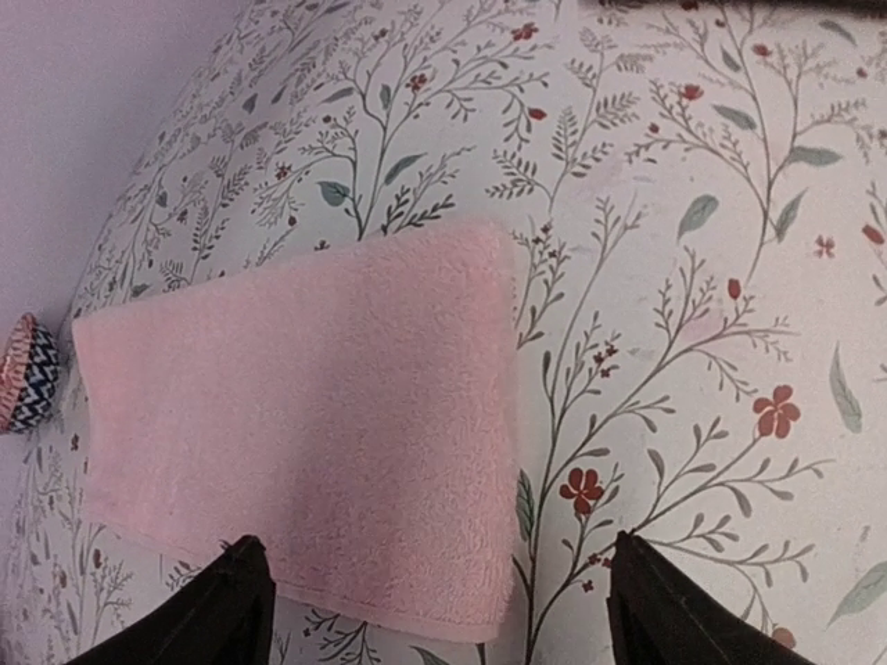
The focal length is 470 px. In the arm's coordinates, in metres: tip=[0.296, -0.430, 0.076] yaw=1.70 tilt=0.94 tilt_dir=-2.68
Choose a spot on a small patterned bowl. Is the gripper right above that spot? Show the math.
Small patterned bowl: at (29, 363)
Going straight down, the gripper lands at: (521, 548)
Offset right in the picture ≈ -0.375 m
Offset up in the picture ≈ 0.097 m
Picture right, in the arm's axes = (cos(yaw), sin(yaw)) = (cos(1.70), sin(1.70)) = (-0.129, 0.992)
Picture up, in the arm's axes = (-sin(yaw), cos(yaw)) = (-0.992, -0.129)
Move = offset right * picture right + offset up * picture up = -0.375 * (-0.129, 0.992) + 0.097 * (-0.992, -0.129) = (-0.048, -0.385) m
Goal = tip + move = (0.296, -0.430) + (-0.048, -0.385) = (0.248, -0.815) m
Distance to move = sqrt((-0.048)^2 + (-0.385)^2) = 0.388 m
Lined up (within 0.02 m)? 0.388 >= 0.02, so no
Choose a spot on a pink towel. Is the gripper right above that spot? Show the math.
Pink towel: at (315, 405)
Going straight down, the gripper lands at: (521, 548)
Offset right in the picture ≈ -0.084 m
Offset up in the picture ≈ 0.058 m
Picture right, in the arm's axes = (cos(yaw), sin(yaw)) = (cos(1.70), sin(1.70)) = (-0.129, 0.992)
Picture up, in the arm's axes = (-sin(yaw), cos(yaw)) = (-0.992, -0.129)
Move = offset right * picture right + offset up * picture up = -0.084 * (-0.129, 0.992) + 0.058 * (-0.992, -0.129) = (-0.047, -0.091) m
Goal = tip + move = (0.296, -0.430) + (-0.047, -0.091) = (0.249, -0.521) m
Distance to move = sqrt((-0.047)^2 + (-0.091)^2) = 0.102 m
Lined up (within 0.02 m)? 0.102 >= 0.02, so no
